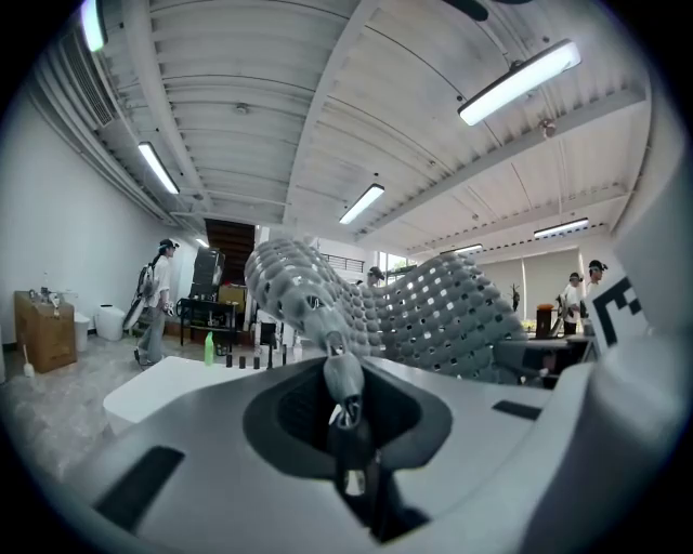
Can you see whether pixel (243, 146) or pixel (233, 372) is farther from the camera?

Pixel (243, 146).

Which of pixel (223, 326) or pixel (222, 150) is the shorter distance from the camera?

Pixel (222, 150).

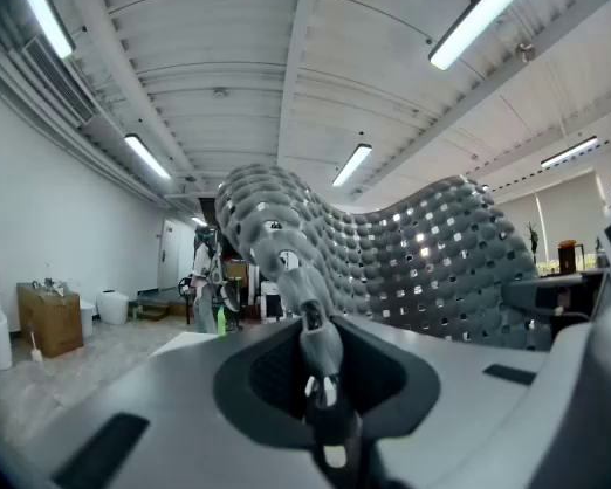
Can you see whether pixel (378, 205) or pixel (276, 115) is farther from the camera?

Pixel (378, 205).

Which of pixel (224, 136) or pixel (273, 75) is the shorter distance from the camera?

Pixel (273, 75).

